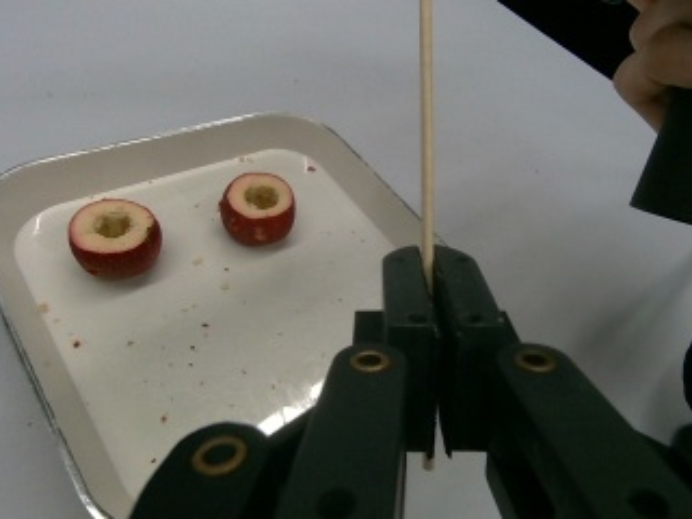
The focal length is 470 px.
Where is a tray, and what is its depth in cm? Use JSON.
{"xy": [174, 351], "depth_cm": 16.0}
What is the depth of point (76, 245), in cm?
15.5
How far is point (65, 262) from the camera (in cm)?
17.0
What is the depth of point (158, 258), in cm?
18.1
